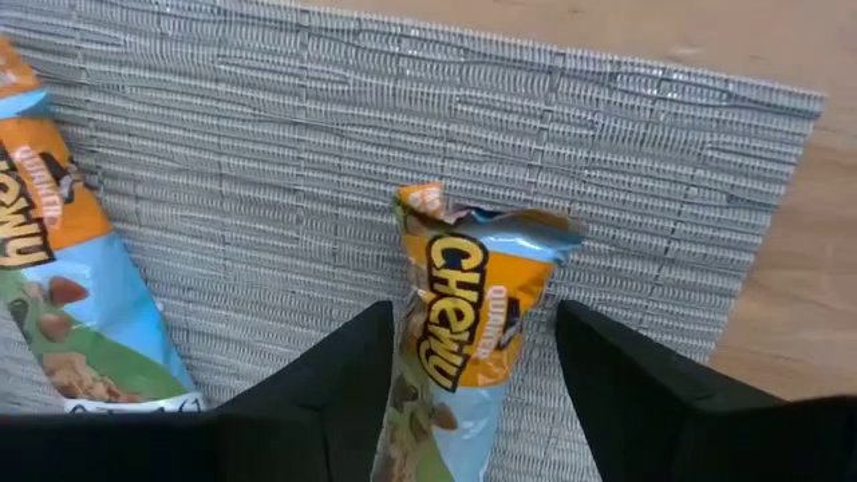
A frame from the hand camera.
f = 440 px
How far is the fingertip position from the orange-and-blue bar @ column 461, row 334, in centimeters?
2.0 centimeters
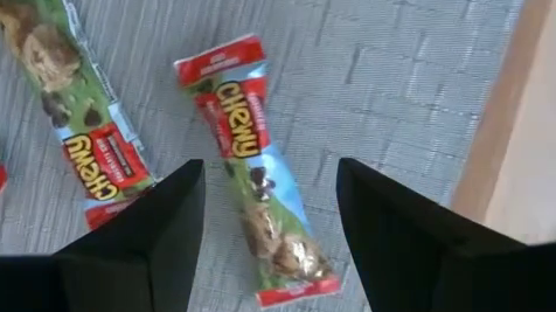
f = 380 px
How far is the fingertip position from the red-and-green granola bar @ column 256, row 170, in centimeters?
5.7 centimeters
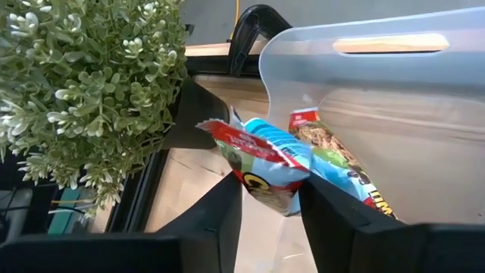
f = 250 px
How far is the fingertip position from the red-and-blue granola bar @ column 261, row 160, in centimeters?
2.7 centimeters
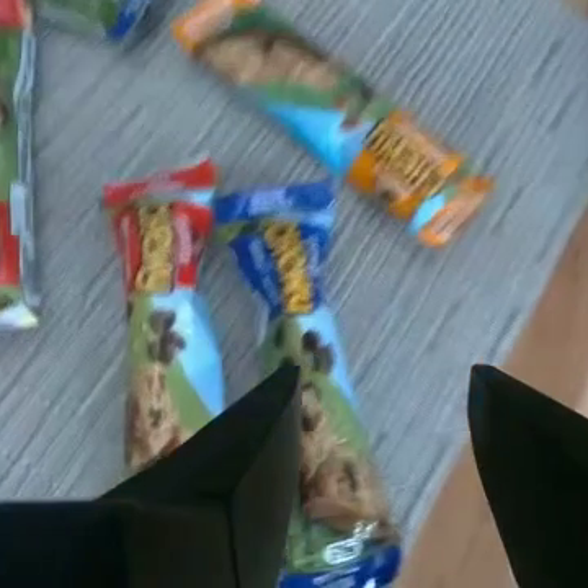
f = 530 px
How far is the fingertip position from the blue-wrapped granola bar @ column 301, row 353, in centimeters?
6.4 centimeters
